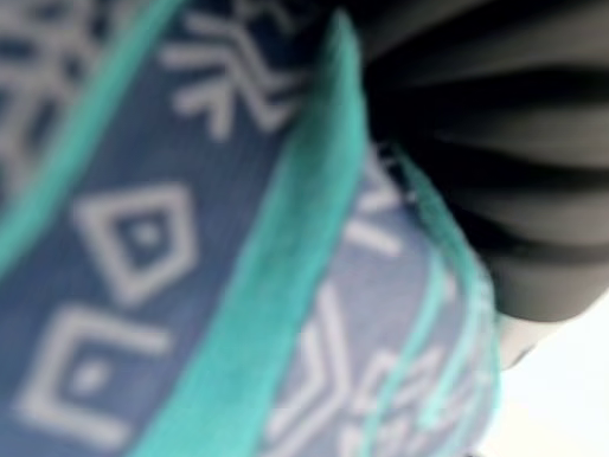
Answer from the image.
I want to know how far point <521, 201> is from point <174, 240>. In mm, please. Number only.
62
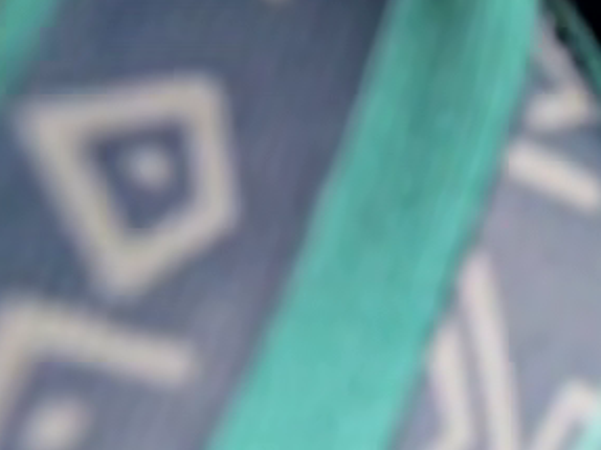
I want to know how far point <470, 118> is from point <95, 191>. In mm, please. Number only.
24
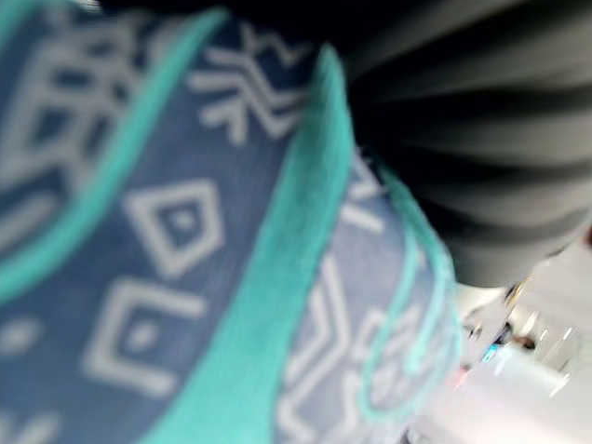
I want to know how far point <563, 163> is from point <445, 67>. In mm, please. Number only.
35
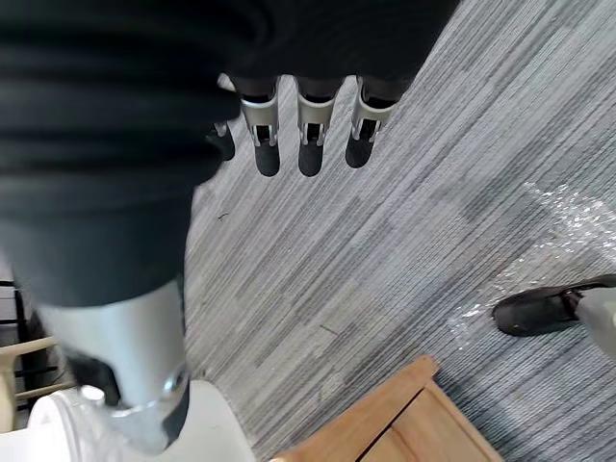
I want to know how far point <385, 293> is from point <253, 356>. In mm, please. Number only.
492
